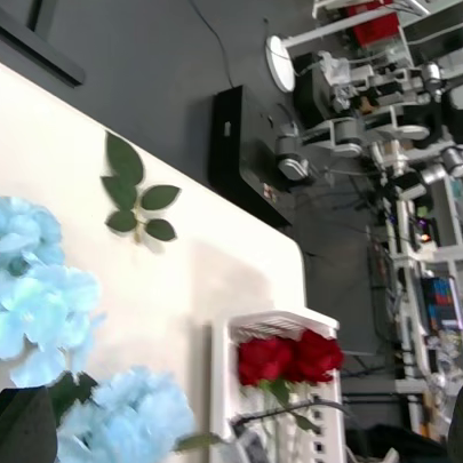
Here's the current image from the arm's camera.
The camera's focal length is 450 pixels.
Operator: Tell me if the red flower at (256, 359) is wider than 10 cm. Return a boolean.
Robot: false
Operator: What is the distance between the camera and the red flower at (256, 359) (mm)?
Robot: The red flower at (256, 359) sits about 666 mm away.
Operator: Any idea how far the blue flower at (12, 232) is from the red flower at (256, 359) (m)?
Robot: It's about 0.45 m.
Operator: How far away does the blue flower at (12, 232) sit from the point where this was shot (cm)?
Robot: The camera is 32 cm from the blue flower at (12, 232).
